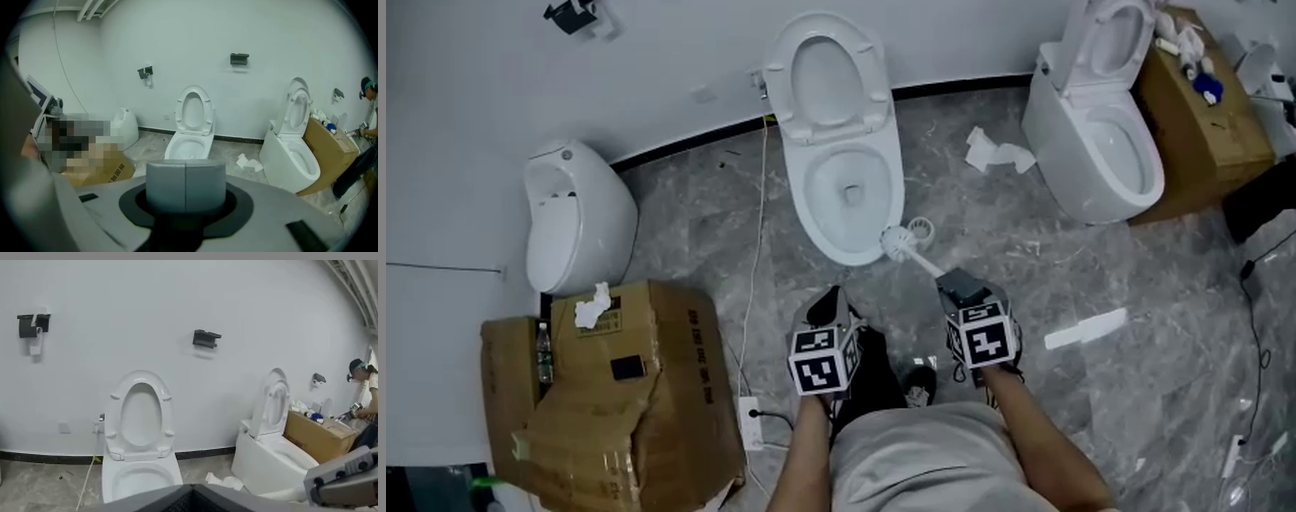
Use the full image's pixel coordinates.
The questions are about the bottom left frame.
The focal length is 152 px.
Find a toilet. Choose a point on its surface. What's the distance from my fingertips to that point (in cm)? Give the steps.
Where the fingertips would meet: at (195, 480), depth ≈ 11.0 cm
Toilet: at (139, 471), depth ≈ 75.3 cm
Forward = object depth - fingertip depth = 75.3 - 11.0 = 64.3 cm
Right of the fingertips ≈ -24.7 cm
Down from the fingertips ≈ 26.8 cm
Distance = √(forward² + right² + down²) = √(64.3² + (-24.7)² + 26.8²) = 73.9 cm
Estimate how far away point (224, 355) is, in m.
1.107
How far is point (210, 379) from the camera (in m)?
1.150
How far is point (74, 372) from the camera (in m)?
0.811
